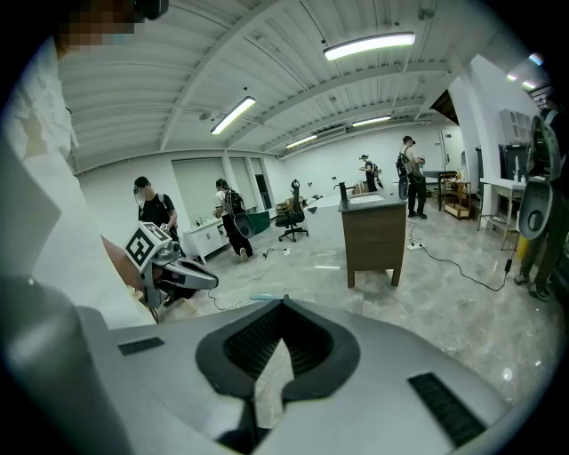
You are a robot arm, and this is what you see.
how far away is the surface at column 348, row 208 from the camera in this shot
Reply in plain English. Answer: From the lens, the surface at column 348, row 208 is about 90.1cm away.
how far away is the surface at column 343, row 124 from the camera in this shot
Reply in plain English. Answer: From the lens, the surface at column 343, row 124 is about 366.2cm away.
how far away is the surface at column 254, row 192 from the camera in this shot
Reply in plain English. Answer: From the lens, the surface at column 254, row 192 is about 477.1cm away.
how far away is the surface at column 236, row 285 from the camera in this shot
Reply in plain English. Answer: From the lens, the surface at column 236, row 285 is about 165.9cm away.
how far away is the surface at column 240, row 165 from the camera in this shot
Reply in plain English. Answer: From the lens, the surface at column 240, row 165 is about 431.0cm away.
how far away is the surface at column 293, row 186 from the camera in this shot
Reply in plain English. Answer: From the lens, the surface at column 293, row 186 is about 257.8cm away.
